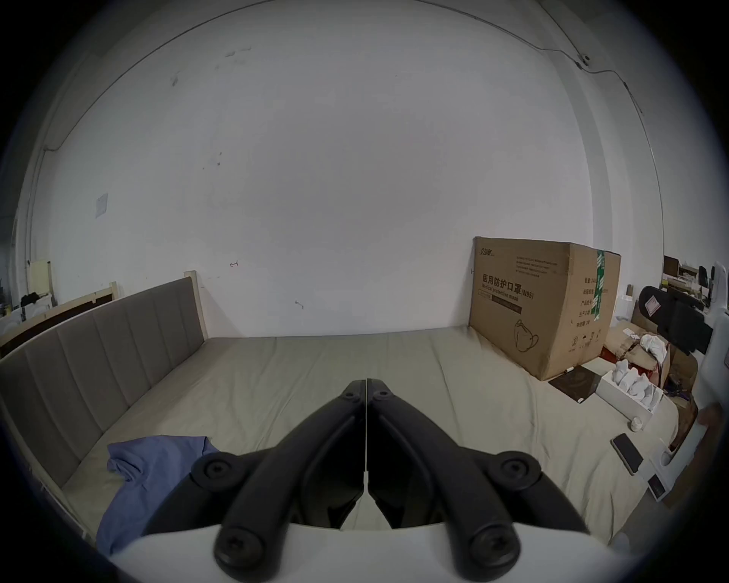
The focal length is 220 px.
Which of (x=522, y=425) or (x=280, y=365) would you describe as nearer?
(x=522, y=425)

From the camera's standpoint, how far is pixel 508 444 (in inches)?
14.46

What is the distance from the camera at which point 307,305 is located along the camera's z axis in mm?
1055

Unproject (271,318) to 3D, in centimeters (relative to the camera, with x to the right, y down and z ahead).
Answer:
(-48.3, 13.4, 105.0)

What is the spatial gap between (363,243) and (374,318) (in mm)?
381

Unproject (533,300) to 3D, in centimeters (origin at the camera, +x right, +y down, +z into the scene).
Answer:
(64.1, 3.0, 65.9)

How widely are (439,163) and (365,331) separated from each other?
958 mm

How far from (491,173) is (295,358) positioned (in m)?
1.382

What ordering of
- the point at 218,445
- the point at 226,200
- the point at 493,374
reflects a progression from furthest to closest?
1. the point at 226,200
2. the point at 493,374
3. the point at 218,445

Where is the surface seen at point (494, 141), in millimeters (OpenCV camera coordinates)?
(752, -881, 906)

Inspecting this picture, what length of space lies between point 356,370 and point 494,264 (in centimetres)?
79.1

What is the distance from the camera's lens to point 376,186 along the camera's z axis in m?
0.956

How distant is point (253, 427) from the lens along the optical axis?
46.1 cm

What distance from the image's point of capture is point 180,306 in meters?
0.791

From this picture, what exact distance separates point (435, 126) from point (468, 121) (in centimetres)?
22.8

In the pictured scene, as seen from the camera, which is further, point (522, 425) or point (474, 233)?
point (474, 233)

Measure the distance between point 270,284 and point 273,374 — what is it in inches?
18.56

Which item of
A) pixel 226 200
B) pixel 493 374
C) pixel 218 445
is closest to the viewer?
pixel 218 445

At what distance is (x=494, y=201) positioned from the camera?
1.005 metres

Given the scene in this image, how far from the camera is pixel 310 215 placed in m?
0.962

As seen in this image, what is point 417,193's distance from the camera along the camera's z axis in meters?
0.978

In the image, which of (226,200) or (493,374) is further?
(226,200)

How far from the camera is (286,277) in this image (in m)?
1.016
